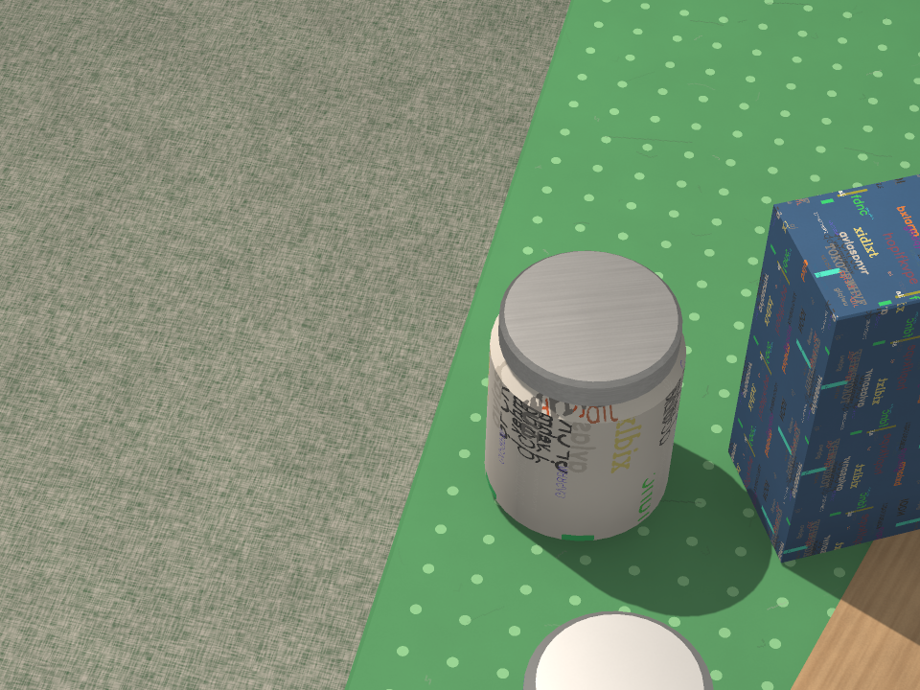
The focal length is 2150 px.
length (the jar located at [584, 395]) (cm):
12.5
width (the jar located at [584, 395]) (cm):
7.9
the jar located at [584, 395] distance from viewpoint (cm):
85.0
